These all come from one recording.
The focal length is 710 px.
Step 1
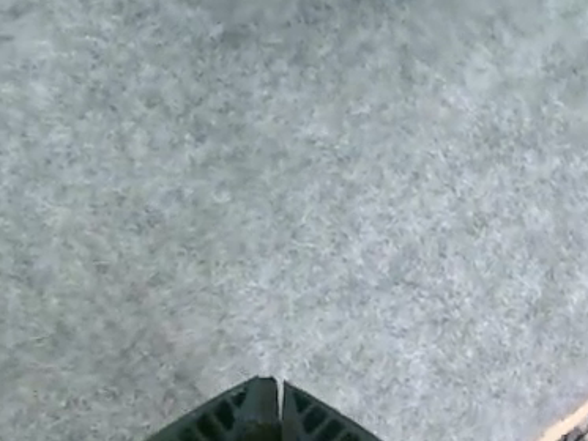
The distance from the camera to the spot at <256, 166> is 229 millimeters.
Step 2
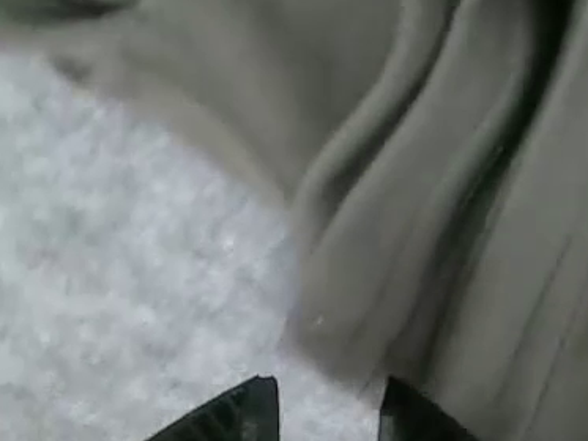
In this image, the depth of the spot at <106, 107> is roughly 124 millimeters.
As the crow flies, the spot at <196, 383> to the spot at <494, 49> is 94 millimeters.
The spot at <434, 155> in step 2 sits 110 millimeters from the camera.
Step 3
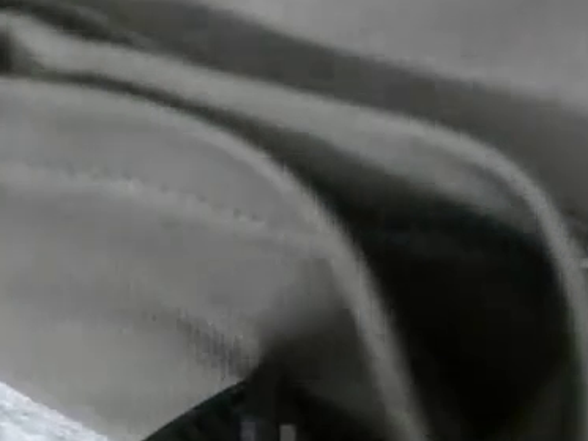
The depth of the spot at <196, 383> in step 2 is 155 millimeters.
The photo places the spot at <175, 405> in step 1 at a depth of 232 millimeters.
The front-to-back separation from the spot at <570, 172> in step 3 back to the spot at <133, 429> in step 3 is 53 millimeters.
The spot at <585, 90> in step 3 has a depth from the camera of 82 millimeters.
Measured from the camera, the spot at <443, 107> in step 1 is 234 millimeters away.
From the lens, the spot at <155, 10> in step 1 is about 222 millimeters away.
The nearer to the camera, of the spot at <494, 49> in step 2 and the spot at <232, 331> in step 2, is the spot at <494, 49> in step 2.
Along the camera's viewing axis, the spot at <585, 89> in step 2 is 101 millimeters out.
